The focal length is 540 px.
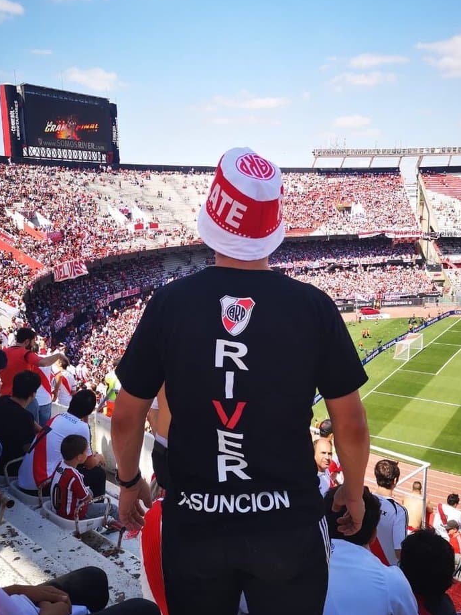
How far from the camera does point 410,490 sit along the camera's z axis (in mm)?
12643

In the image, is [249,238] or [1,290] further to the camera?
[1,290]

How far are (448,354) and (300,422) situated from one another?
31.8 m

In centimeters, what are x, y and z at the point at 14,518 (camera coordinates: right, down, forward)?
(-173, 170, 444)

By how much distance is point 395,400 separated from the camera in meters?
24.0

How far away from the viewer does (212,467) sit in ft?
6.21

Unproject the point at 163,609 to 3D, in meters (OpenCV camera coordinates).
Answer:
(-0.34, 1.53, 2.77)

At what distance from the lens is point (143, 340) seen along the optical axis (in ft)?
6.54

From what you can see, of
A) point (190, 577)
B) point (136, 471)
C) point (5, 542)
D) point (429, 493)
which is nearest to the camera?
point (190, 577)

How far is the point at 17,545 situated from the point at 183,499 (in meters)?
2.43

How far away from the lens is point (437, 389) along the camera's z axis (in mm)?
25154

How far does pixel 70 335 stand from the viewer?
2915cm

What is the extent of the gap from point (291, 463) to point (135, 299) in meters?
36.5

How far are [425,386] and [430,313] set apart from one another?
680 inches

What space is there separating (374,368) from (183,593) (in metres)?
28.1

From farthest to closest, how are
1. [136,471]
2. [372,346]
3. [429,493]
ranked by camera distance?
[372,346] → [429,493] → [136,471]

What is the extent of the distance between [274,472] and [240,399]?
29 centimetres

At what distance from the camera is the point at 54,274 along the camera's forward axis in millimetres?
29754

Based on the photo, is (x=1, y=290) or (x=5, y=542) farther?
(x=1, y=290)

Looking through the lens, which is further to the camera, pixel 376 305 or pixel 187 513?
pixel 376 305

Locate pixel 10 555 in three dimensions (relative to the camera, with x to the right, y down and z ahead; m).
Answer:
(-1.45, 1.64, 3.65)

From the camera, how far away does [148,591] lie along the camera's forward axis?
2.82 meters

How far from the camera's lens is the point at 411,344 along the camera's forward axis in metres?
31.7
